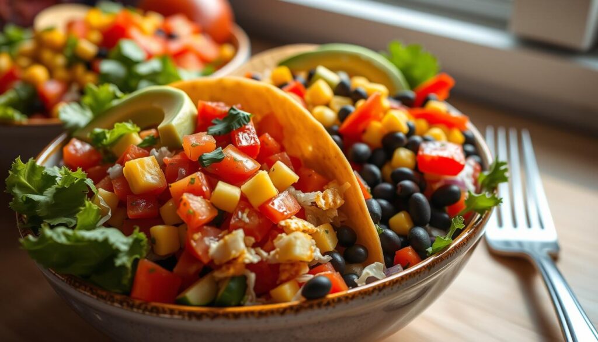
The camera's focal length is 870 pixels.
- Between the avocado slice at pixel (350, 64) and the diced tomato at pixel (233, 166), which is at greater depth?
- Ranking the avocado slice at pixel (350, 64) and the diced tomato at pixel (233, 166) by depth, the farther comes out as the avocado slice.
- The diced cucumber at pixel (200, 292) and the soft taco shell: which is further from the camera?
- Measured from the camera, the farther of the diced cucumber at pixel (200, 292) and the soft taco shell is the soft taco shell.
- need width of the diced tomato at pixel (233, 166)
Report lengths in millimeters.
- From the image, the width of the diced tomato at pixel (233, 166) is estimated at 14 millimeters.
- Any idea how far the diced cucumber at pixel (200, 292) is from the bowl rim at pixel (293, 306)? Report lengths in millimeters.
- The vector from the diced cucumber at pixel (200, 292) to the bowl rim at pixel (293, 306) has a length of 33 millimeters.
